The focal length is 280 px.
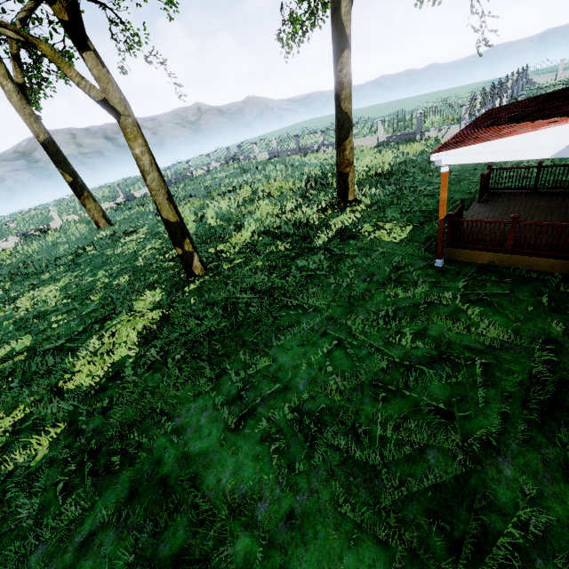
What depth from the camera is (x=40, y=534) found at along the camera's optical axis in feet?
15.0

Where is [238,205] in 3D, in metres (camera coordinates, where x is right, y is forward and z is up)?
(-3.01, 18.69, 5.17)

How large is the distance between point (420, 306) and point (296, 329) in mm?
3176

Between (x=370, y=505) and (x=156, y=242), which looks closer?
(x=370, y=505)

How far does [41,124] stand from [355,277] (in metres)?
22.8

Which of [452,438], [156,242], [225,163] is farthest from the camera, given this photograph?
[225,163]

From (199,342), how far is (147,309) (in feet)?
11.5

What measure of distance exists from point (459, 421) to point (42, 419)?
896 centimetres

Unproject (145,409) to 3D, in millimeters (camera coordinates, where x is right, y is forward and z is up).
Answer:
(-3125, 6391, -2806)

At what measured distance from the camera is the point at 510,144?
19.6 feet

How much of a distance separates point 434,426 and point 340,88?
496 inches

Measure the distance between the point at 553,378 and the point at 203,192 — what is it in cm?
2496

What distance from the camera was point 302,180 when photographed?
20.3 meters

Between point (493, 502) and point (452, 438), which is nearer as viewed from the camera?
point (493, 502)

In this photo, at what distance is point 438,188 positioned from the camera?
13.7 meters

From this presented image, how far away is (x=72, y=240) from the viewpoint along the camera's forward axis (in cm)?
2073

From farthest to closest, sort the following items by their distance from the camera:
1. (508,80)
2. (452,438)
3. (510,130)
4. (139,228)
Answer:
(508,80) > (139,228) > (510,130) > (452,438)

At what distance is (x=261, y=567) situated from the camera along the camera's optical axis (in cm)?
372

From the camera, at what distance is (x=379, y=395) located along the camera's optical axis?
212 inches

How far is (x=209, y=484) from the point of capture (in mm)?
4738

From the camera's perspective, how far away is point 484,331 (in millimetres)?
6000

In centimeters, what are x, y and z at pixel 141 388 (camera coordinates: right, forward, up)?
(-348, 694, -255)

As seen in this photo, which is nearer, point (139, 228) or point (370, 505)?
point (370, 505)
